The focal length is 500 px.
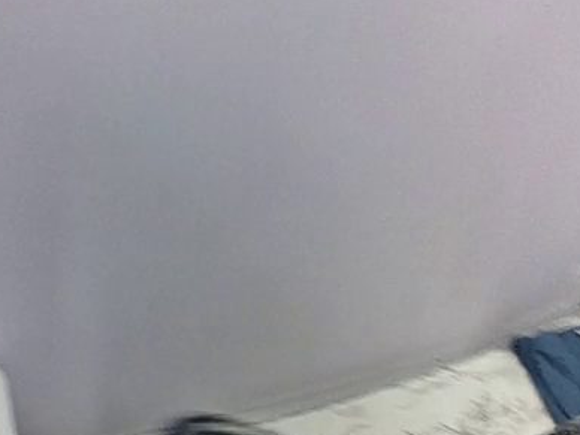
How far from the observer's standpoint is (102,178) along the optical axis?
1.189 feet

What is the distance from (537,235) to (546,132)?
0.523 feet

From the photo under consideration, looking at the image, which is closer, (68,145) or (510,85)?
(68,145)

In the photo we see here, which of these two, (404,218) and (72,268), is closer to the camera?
(72,268)

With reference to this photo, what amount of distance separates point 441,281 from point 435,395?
16.8 cm

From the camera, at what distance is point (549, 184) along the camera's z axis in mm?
561

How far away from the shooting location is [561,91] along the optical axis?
0.485 meters

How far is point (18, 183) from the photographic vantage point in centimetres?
33.8

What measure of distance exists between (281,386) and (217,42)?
412mm

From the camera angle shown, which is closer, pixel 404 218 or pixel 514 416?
pixel 404 218

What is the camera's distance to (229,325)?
49.4cm

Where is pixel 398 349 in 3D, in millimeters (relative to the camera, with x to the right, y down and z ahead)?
(143, 169, 631)

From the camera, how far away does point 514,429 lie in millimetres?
586

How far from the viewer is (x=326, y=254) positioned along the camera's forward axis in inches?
19.24

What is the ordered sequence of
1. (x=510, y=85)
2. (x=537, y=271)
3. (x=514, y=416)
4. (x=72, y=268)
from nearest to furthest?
1. (x=72, y=268)
2. (x=510, y=85)
3. (x=514, y=416)
4. (x=537, y=271)

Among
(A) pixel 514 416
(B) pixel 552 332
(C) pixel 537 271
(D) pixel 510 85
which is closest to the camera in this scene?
(D) pixel 510 85

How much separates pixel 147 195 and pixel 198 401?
280 mm

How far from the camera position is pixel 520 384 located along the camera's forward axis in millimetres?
653

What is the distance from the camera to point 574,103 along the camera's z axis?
50.2 centimetres

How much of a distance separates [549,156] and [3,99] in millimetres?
546

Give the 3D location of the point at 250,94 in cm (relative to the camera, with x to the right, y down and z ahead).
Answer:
(-2.9, -9.2, 37.2)

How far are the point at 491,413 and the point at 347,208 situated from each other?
0.375 metres

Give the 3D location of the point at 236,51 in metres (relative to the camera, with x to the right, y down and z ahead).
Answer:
(-0.037, -0.119, 0.349)
